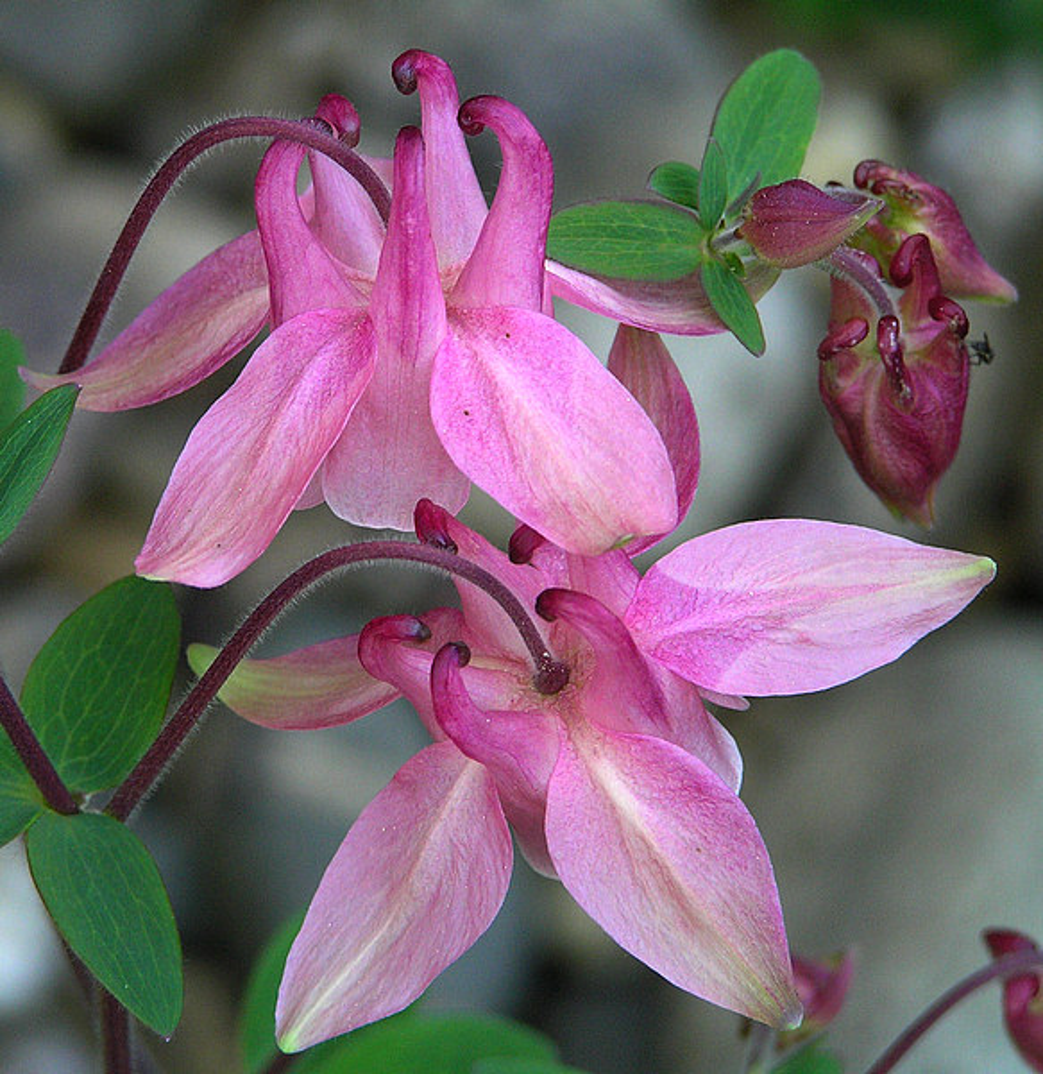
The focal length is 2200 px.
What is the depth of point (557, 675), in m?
0.148
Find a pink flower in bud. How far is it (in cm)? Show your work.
Position in the image: (897, 378)
Opposite edges: (904, 242), (904, 514)
Apparent span = 514 − 242 = 272 px
True span ≈ 2.0 cm
Depth = focal length × true span ÷ apparent span = 2200 × 2.0 ÷ 272 = 16.2 cm
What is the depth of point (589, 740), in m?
0.146
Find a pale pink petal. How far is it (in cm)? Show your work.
Position in the image: (401, 375)
Opposite edges: (387, 525), (419, 135)
Apparent span = √((419 − 387)² + (525 − 135)²) = 391 px
True span ≈ 2.6 cm
Depth = focal length × true span ÷ apparent span = 2200 × 2.6 ÷ 391 = 14.6 cm
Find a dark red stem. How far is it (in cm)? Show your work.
Position in the image: (278, 602)
Opposite edges: (106, 809), (489, 573)
Apparent span = √((489 − 106)² + (809 − 573)²) = 450 px
True span ≈ 3.0 cm
Depth = focal length × true span ÷ apparent span = 2200 × 3.0 ÷ 450 = 14.7 cm
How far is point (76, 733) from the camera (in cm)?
17.7
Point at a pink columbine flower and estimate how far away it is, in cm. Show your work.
Position in the image: (589, 750)
Opposite edges: (288, 960), (975, 557)
Apparent span = √((975 − 288)² + (960 − 557)²) = 796 px
True span ≈ 5.2 cm
Depth = focal length × true span ÷ apparent span = 2200 × 5.2 ÷ 796 = 14.4 cm
